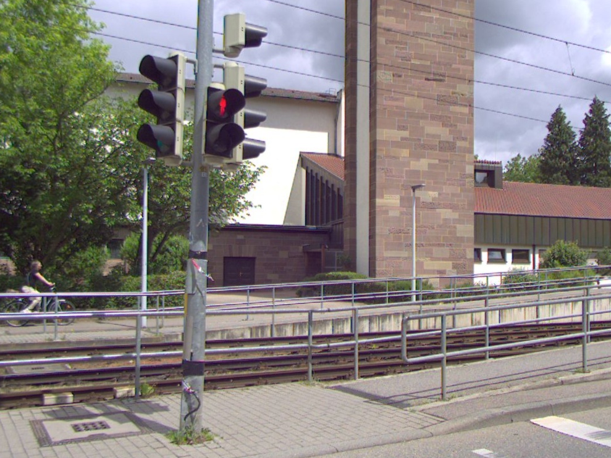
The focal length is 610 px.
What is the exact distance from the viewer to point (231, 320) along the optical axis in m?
15.1

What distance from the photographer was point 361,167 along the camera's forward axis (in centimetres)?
2992

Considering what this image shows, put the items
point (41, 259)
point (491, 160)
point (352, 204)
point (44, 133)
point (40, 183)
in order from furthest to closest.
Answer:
1. point (491, 160)
2. point (352, 204)
3. point (40, 183)
4. point (41, 259)
5. point (44, 133)

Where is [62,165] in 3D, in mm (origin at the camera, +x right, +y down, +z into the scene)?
(-6959, -1747, 17480)

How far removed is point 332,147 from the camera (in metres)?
47.0

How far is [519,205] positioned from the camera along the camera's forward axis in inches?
1366

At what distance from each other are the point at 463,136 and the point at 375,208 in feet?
18.6

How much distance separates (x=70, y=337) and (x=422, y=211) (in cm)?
1900

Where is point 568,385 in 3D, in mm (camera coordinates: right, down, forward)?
(2967, 1705, 6805)

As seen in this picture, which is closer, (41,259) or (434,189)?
(41,259)

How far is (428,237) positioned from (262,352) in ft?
62.9

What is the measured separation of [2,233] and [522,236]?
26.0 m

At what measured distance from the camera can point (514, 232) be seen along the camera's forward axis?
3350 centimetres

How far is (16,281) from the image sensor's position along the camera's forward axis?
15259 mm

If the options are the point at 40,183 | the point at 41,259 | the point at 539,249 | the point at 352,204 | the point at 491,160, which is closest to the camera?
the point at 41,259

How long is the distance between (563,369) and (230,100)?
17.4 feet

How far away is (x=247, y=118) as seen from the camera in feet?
17.4

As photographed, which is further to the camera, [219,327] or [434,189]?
[434,189]

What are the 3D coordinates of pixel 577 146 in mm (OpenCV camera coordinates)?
(24954, -7213, 56150)

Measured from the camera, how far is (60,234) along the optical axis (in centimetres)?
1783

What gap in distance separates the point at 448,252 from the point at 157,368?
2125 centimetres

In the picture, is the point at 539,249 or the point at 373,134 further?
the point at 539,249

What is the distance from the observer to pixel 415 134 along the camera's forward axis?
28.4 m
